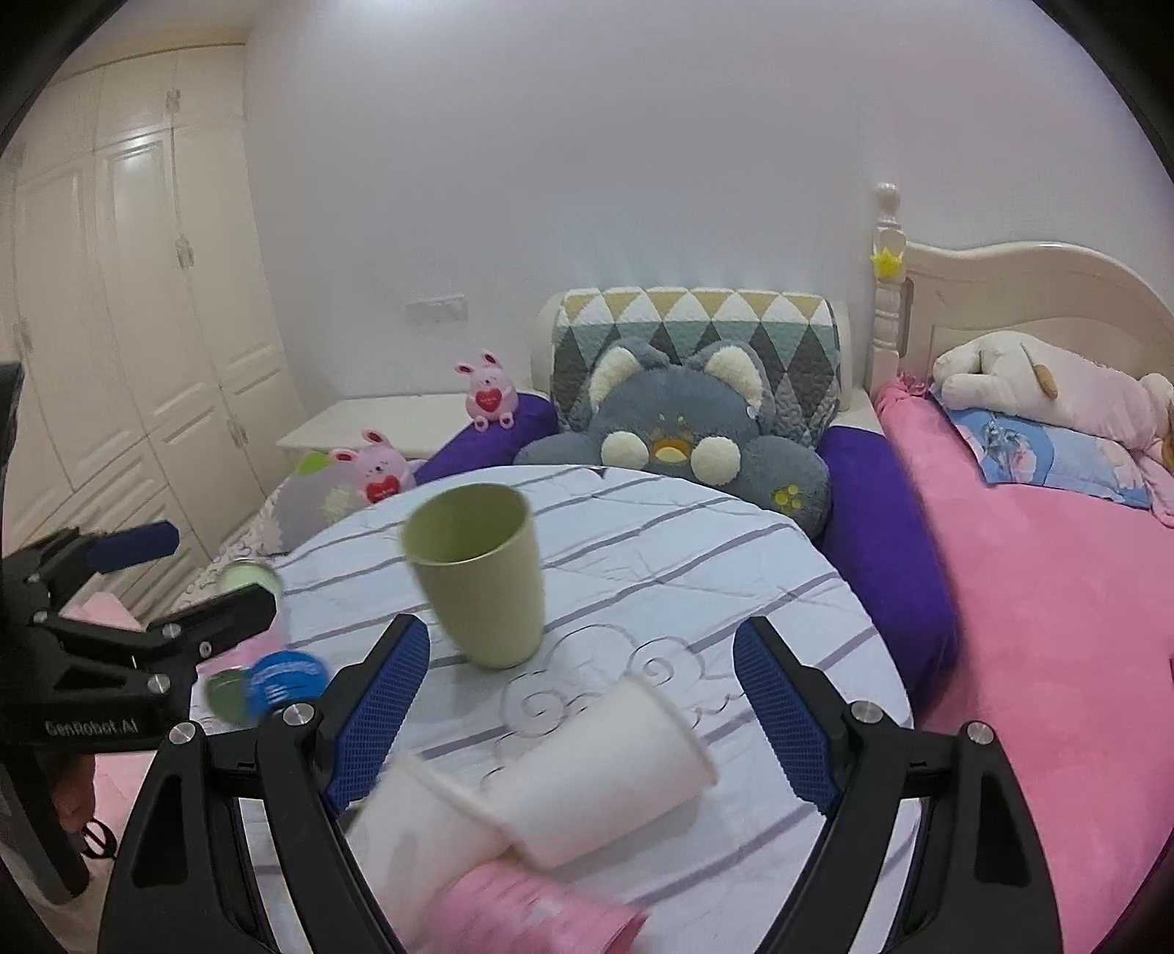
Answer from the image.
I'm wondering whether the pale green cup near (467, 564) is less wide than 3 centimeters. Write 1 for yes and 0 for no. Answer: 0
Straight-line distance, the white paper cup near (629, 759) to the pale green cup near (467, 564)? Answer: about 12.0 centimeters
